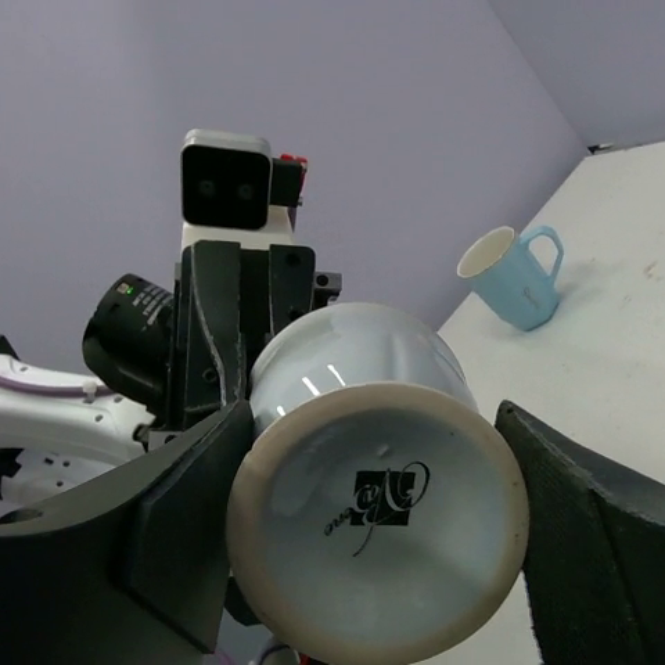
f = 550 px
Exercise: find the lateral displacement from the fingertips to the mug at x=380, y=509. Answer in a sentence.
Taken left-right from the claw, the mug at x=380, y=509 is located 0.2cm to the right.

Find the distance between the mug at x=380, y=509 and the camera. Answer in a sentence.
The distance between the camera and the mug at x=380, y=509 comes out to 11.3cm.

